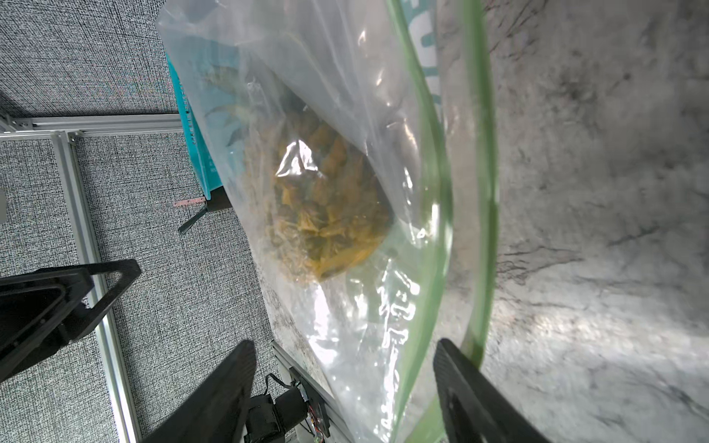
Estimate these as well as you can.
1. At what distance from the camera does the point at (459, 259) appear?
It's about 15.9 cm away.
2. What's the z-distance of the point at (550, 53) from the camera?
Roughly 10.3 cm.
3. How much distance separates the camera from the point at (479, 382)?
The point at (479, 382) sits about 7.4 cm away.
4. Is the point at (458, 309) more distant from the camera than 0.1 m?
yep
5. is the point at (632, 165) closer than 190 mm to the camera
yep
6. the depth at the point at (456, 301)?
16.8 cm.
